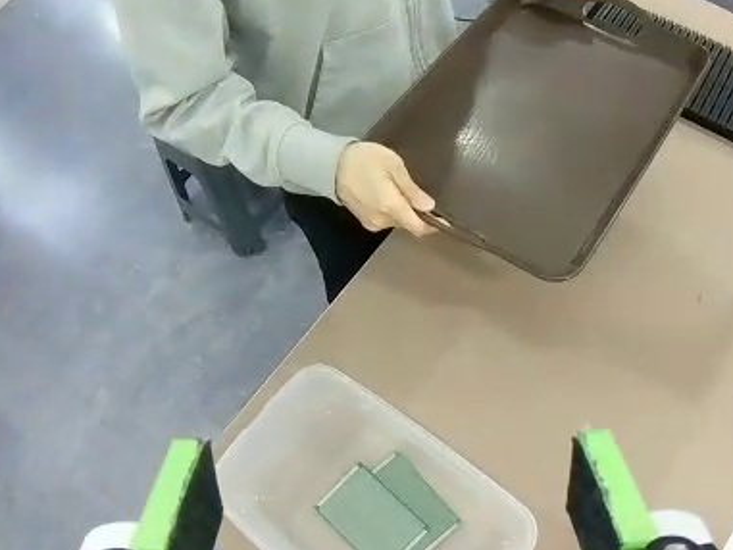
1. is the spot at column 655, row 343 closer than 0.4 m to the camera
Nope
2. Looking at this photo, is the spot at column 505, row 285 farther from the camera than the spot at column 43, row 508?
Nope
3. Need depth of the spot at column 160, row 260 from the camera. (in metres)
2.1 m
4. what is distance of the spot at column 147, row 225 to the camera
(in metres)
2.1 m
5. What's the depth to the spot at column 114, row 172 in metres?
2.3 m
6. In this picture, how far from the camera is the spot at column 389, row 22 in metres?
0.8 m
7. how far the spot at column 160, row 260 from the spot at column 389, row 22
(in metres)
1.5 m
